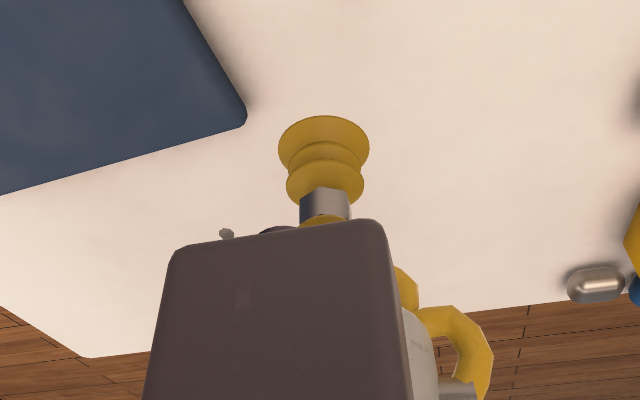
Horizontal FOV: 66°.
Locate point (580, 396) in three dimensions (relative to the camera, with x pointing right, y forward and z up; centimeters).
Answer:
(166.8, 316.9, -125.8)

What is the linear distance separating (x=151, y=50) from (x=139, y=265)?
253 millimetres

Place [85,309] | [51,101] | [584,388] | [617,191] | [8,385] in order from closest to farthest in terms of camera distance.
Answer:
[51,101] < [617,191] < [85,309] < [8,385] < [584,388]

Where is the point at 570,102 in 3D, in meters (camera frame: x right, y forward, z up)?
(0.161, 0.318, 0.063)

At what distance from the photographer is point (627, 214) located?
413 millimetres

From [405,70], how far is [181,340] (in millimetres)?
262

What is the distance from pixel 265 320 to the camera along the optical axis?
6.0 centimetres

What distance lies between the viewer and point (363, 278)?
0.200 feet

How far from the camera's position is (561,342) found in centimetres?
248.6

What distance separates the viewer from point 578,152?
1.161 ft

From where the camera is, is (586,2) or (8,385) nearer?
(586,2)

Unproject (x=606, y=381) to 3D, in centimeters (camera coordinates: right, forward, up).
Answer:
(171.2, 295.8, -108.4)

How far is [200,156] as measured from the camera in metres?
0.348

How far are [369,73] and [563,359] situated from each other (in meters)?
2.851

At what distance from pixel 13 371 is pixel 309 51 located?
299.8cm

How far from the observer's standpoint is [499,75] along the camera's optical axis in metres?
0.300

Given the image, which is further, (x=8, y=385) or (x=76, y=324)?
(x=8, y=385)

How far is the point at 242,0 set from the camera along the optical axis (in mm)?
259

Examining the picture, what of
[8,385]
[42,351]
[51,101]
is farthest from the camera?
[8,385]

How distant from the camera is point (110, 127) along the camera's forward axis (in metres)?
0.301

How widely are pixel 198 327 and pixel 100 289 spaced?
1.568ft

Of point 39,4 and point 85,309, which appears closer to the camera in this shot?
point 39,4

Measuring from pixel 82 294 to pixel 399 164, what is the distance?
347mm
